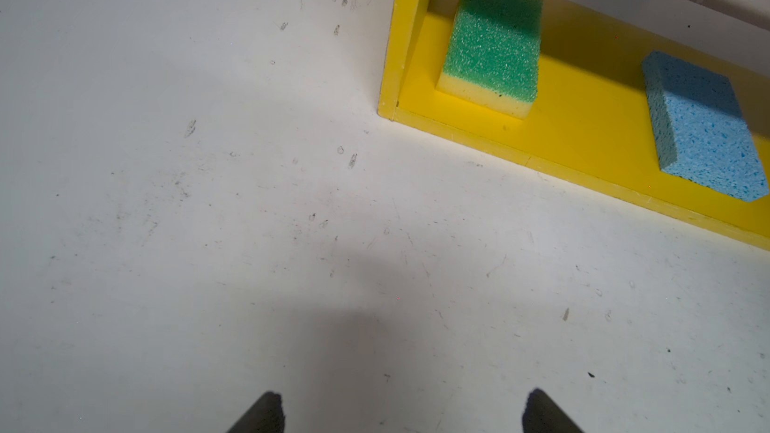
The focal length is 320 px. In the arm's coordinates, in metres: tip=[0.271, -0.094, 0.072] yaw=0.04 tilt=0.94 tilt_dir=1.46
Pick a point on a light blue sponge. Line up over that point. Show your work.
Light blue sponge: pixel (706, 128)
Where the gripper would land: (373, 398)
Offset right in the image ≈ 0.248 m
Offset up in the image ≈ 0.175 m
Image right, in the arm's axes = (cos(yaw), sin(yaw)) = (cos(0.04), sin(0.04)) = (0.999, 0.040)
Image up, in the arm's axes = (-sin(yaw), cos(yaw)) = (-0.040, 0.999)
Move = offset right · image right + offset up · image up = 0.248 · (0.999, 0.040) + 0.175 · (-0.040, 0.999) = (0.241, 0.185) m
New position = tip + move = (0.271, -0.094) + (0.241, 0.185) = (0.512, 0.091) m
Length of the move = √(0.241² + 0.185²) = 0.304 m
Lined up already (within 0.02 m)? 0.304 ≥ 0.02, so no
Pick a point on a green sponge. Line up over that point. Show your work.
Green sponge: pixel (491, 47)
Where the gripper would land: (373, 398)
Offset right in the image ≈ 0.070 m
Offset up in the image ≈ 0.210 m
Image right, in the arm's axes = (cos(yaw), sin(yaw)) = (cos(0.04), sin(0.04)) = (0.999, 0.040)
Image up, in the arm's axes = (-sin(yaw), cos(yaw)) = (-0.040, 0.999)
Move = offset right · image right + offset up · image up = 0.070 · (0.999, 0.040) + 0.210 · (-0.040, 0.999) = (0.062, 0.213) m
New position = tip + move = (0.271, -0.094) + (0.062, 0.213) = (0.333, 0.119) m
Length of the move = √(0.062² + 0.213²) = 0.222 m
Lined up already (within 0.02 m)? 0.222 ≥ 0.02, so no
